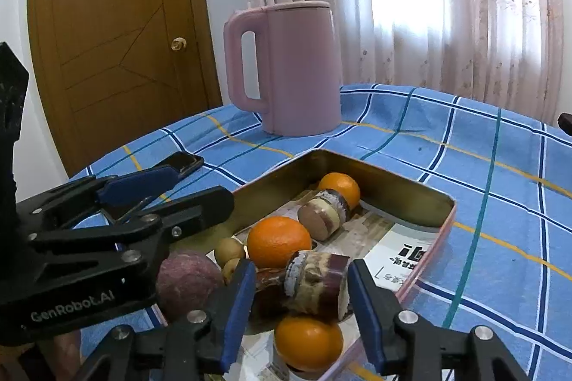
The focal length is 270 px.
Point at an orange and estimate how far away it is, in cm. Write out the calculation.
Location: (276, 238)
Opposite edges: (246, 242), (311, 242)
Span in the image = 311 − 246 = 65 px
Actual span ≈ 4.5 cm
Depth = focal length × actual span / span in the image = 270 × 4.5 / 65 = 18.7 cm
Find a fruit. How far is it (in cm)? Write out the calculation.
Location: (343, 183)
Opposite edges: (323, 177), (360, 197)
Span in the image = √((360 − 323)² + (197 − 177)²) = 42 px
Actual span ≈ 3.7 cm
Depth = focal length × actual span / span in the image = 270 × 3.7 / 42 = 23.8 cm
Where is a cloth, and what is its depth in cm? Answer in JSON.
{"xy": [515, 271], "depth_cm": 15.7}
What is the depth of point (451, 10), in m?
0.901
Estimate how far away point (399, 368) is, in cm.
6.2
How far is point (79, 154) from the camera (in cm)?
79.8
